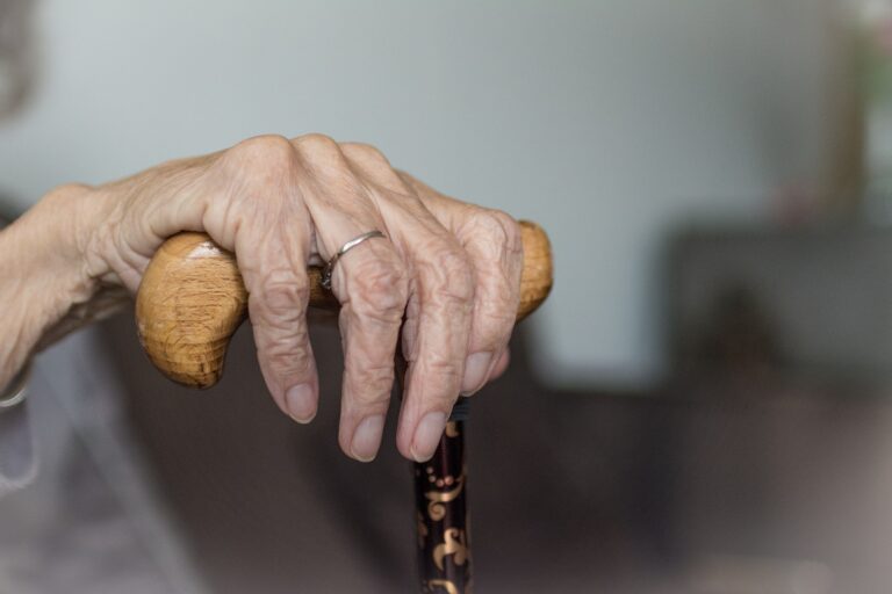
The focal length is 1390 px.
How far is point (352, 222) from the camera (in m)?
0.366
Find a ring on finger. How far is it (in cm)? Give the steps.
Location: (345, 251)
Endpoints: (322, 277), (375, 229)
Apparent size = √((375 − 322)² + (277 − 229)²) = 72 px
Physical size ≈ 1.9 cm
Distance from the camera = focal length × physical size ÷ apparent size = 1390 × 1.9 ÷ 72 = 36.7 cm
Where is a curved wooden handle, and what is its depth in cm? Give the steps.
Location: (216, 301)
Endpoints: (136, 314), (551, 262)
Apparent size = √((551 − 136)² + (314 − 262)²) = 418 px
Physical size ≈ 10.6 cm
Distance from the camera = focal length × physical size ÷ apparent size = 1390 × 10.6 ÷ 418 = 35.2 cm
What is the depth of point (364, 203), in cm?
37.5
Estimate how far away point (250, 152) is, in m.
0.369
